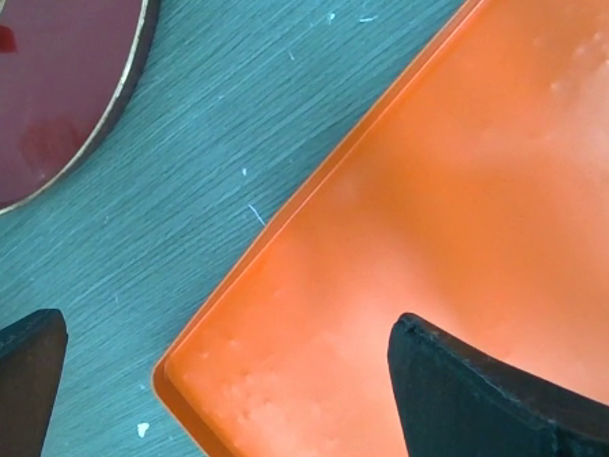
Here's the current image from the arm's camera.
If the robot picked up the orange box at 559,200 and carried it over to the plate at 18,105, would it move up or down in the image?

Up

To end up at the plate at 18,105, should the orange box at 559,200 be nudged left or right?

Left

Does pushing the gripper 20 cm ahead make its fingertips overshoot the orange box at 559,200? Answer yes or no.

Yes

